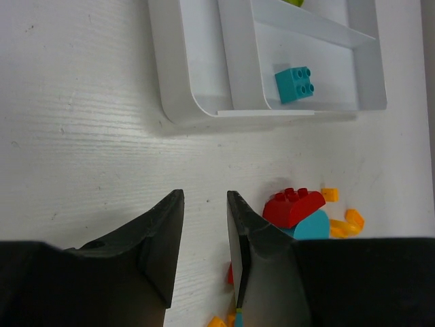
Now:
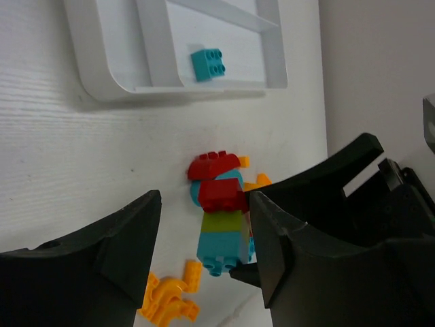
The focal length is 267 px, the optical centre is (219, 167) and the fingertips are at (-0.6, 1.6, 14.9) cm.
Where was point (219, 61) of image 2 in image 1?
[307, 80]
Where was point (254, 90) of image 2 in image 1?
[345, 112]
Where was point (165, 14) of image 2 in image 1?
[252, 33]
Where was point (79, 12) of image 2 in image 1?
[164, 36]
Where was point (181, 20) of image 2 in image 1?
[267, 39]
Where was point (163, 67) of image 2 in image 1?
[247, 89]
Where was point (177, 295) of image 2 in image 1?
out of view
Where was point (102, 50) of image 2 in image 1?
[186, 72]
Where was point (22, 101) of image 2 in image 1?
[104, 126]
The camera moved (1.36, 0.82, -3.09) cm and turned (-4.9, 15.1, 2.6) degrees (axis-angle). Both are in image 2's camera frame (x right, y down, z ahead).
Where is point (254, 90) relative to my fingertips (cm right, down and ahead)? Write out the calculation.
In image 1: (345, 112)
Lens distortion: small, but there's too little parallax to triangulate reliably
Depth ≈ 35.6 cm
Right of the camera = (x - centre x) · depth / focal length = (254 - 219) · 35.6 / 267 = 4.7 cm
Down from the camera = (y - centre y) · depth / focal length = (90 - 167) · 35.6 / 267 = -10.3 cm
From the fingertips = (right, down, depth) - fingertips = (4.7, -10.3, 35.6) - (-0.6, 1.6, 14.9) = (5.3, -11.9, 20.7) cm
Between the fingers? no
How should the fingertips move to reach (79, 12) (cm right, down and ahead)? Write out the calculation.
In image 1: (164, 36)
Lens distortion: small
With the camera's turn undone = (164, 36) rotated by (4.9, -15.1, -2.6) degrees = (72, -5)
Shift in y = -5 - 12 = -17 px
Pixels from centre = -5 - 167 = -172 px
Depth = (focal length · move down - pixels from centre · move ahead) / shift = (267 · 0.82 - (-172) · (-3.09)) / (-17) = (218.94 - 531.48) / (-17) = -312.54 / (-17) = 18.4 cm
Right of the camera ≈ -9.8 cm
Down from the camera ≈ -10.8 cm
From the fingertips = (right, down, depth) - fingertips = (-9.8, -10.8, 18.4) - (-0.6, 1.6, 14.9) = (-9.2, -12.4, 3.5) cm
Between the fingers? no
